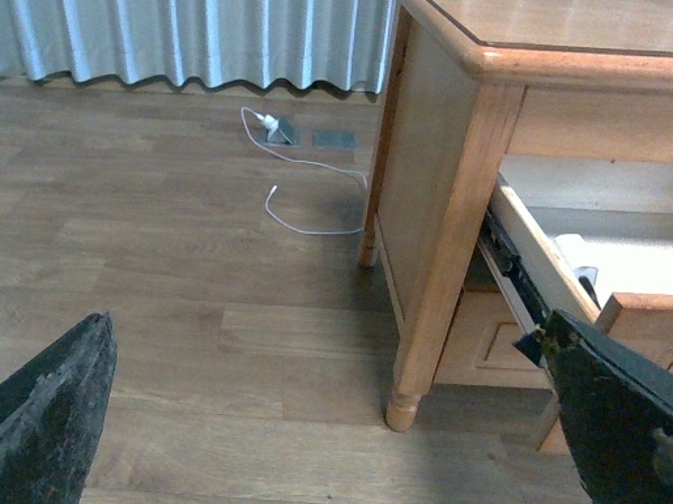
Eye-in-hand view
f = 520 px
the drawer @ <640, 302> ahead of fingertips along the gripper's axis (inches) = 6.1
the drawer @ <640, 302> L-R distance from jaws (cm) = 20.2 right
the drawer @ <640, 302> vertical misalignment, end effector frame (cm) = 11.2 down
